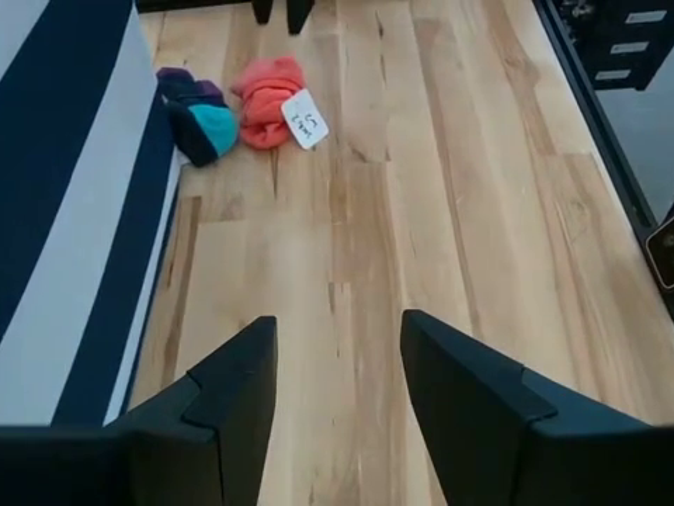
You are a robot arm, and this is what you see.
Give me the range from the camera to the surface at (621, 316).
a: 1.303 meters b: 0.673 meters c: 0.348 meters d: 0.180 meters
c
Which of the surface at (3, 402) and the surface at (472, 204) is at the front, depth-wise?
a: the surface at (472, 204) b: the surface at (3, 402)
b
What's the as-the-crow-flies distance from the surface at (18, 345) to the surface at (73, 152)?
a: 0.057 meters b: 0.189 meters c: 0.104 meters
c
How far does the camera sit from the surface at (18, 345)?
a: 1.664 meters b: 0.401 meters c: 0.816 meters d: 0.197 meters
d
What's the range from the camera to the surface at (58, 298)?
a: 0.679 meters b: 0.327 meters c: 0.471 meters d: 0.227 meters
d
